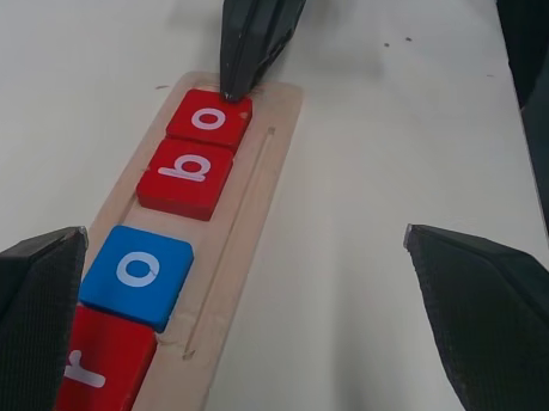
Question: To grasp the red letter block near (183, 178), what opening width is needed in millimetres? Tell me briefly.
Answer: The physical width of the red letter block near (183, 178) comes out to 30mm.

